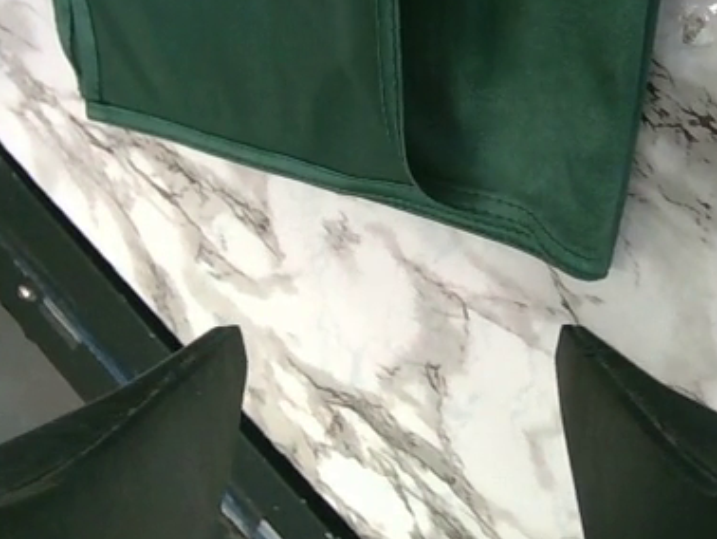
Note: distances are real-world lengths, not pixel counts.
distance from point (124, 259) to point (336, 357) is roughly 5.4in
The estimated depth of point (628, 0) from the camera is 6.4in.
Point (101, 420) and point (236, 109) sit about 7.3in from each other.
